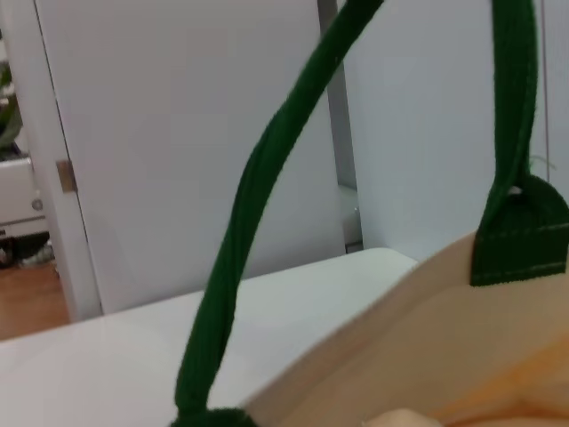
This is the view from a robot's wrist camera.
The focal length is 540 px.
Which is more close to camera, the spot at <332, 165> or the spot at <14, 225>?
Options: the spot at <14, 225> | the spot at <332, 165>
Answer:
the spot at <332, 165>
Depth estimate for the spot at <27, 100>, please.
Options: 70 centimetres | 40 centimetres
Answer:
70 centimetres
does the camera sit more than 200 centimetres from the spot at <196, 132>
Options: No | Yes
Answer:
No
Tell me the distance from the camera to the spot at <464, 53>.
Options: 112 centimetres | 409 centimetres | 214 centimetres | 59 centimetres
Answer:
59 centimetres
